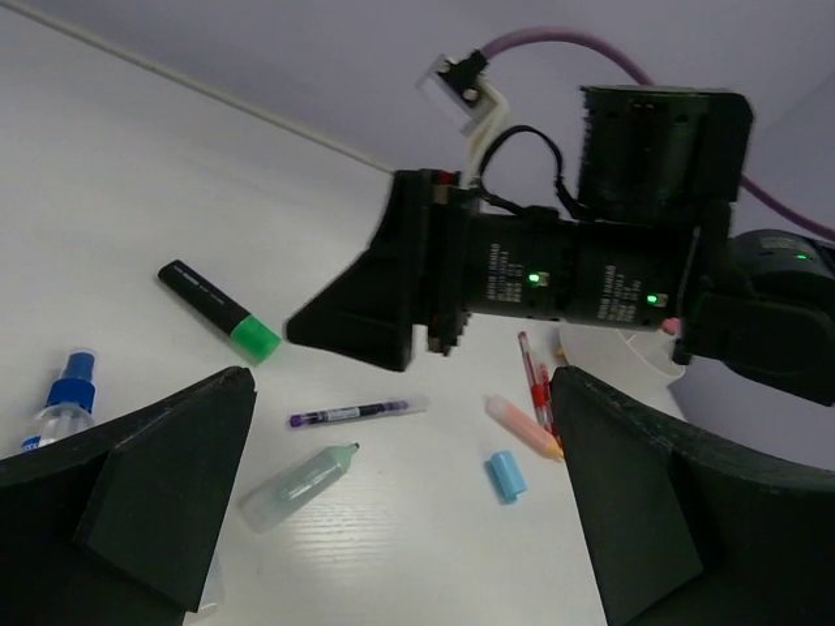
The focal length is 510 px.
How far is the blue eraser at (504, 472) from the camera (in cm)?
44.0
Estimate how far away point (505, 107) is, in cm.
25.5
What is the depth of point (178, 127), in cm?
51.3
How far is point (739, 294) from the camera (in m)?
0.21
